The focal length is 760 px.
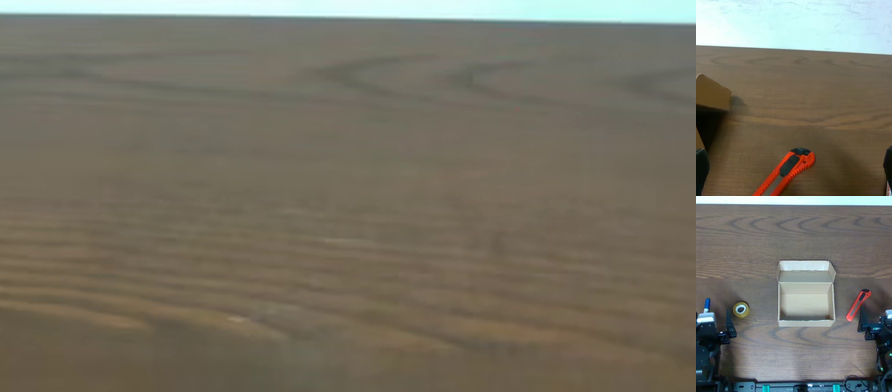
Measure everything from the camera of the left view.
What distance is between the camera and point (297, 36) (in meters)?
0.571

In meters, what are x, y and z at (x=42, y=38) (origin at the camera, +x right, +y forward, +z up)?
(-0.236, 0.567, 0.122)

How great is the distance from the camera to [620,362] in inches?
12.58

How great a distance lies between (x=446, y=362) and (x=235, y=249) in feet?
0.390

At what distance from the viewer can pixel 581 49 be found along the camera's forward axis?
555 mm

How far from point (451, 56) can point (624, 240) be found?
208mm

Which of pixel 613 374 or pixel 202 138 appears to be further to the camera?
pixel 202 138

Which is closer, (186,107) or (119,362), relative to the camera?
(119,362)

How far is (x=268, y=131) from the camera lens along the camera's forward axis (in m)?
0.462

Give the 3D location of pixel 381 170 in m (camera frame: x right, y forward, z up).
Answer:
(0.017, 0.429, 0.014)

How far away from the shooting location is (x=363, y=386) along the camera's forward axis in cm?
30.3

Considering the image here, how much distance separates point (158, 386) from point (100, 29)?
1.225 ft

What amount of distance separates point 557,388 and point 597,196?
0.461ft

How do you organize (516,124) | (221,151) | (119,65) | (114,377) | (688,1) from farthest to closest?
(688,1)
(119,65)
(516,124)
(221,151)
(114,377)

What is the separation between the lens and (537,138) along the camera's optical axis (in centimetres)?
46.0

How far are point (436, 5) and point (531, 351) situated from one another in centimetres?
33.4

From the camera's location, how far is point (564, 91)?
50.8 cm

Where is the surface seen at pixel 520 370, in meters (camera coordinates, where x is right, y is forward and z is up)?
(0.069, 0.314, -0.072)

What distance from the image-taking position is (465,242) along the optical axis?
37.9cm

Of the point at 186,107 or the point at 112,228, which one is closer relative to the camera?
the point at 112,228

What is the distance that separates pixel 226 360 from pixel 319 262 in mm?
75

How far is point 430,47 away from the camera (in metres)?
0.557

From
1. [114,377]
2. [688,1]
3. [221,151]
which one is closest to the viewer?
[114,377]
